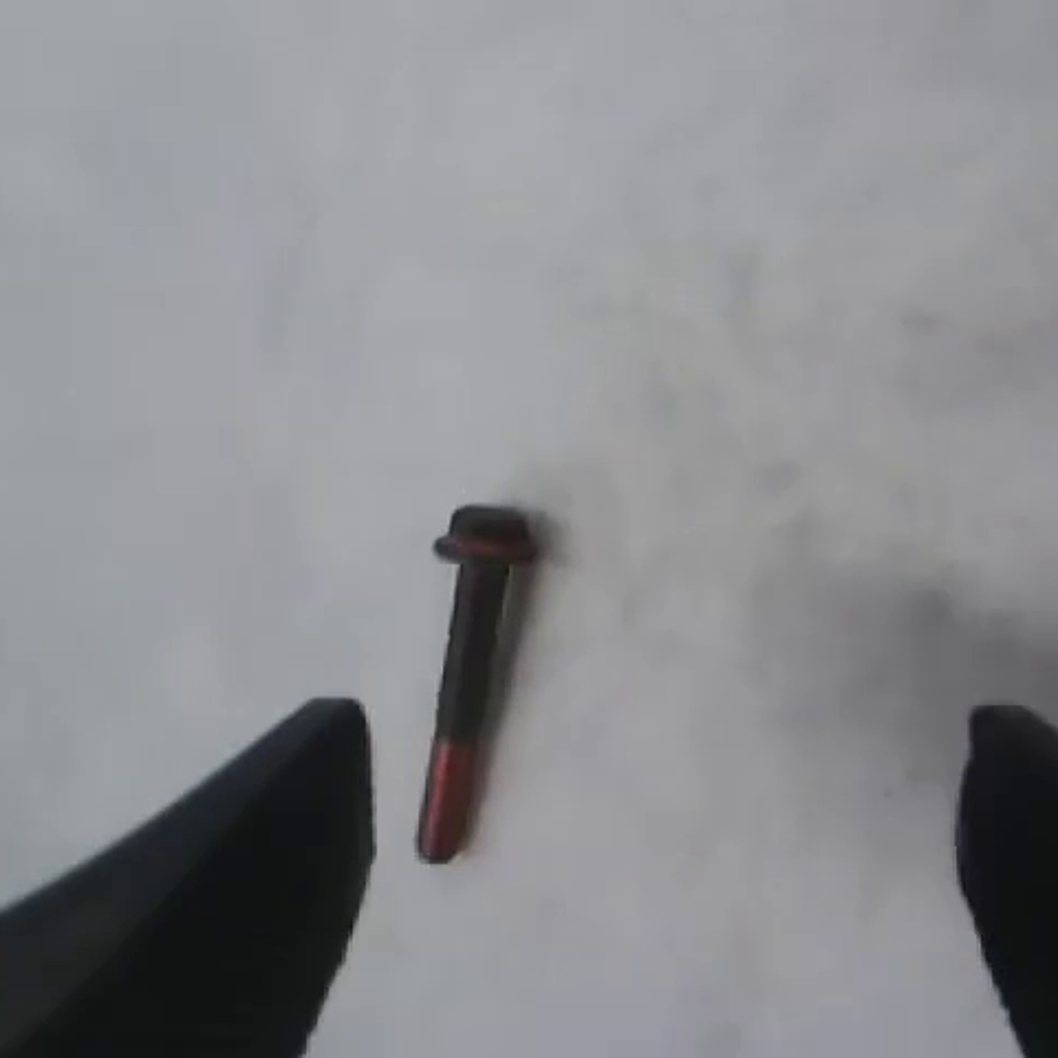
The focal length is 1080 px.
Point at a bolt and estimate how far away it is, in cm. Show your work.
Position in the image: (466, 684)
Opposite edges: (419, 815), (496, 507)
Size in the image = sqrt((496 - 419)^2 + (815 - 507)^2) = 317 px
True size ≈ 6.9 cm
Distance from the camera = focal length * true size / size in the image = 1080 * 6.9 / 317 = 23.5 cm
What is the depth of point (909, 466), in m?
0.19
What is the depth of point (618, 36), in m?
0.22
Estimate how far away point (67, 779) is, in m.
0.29
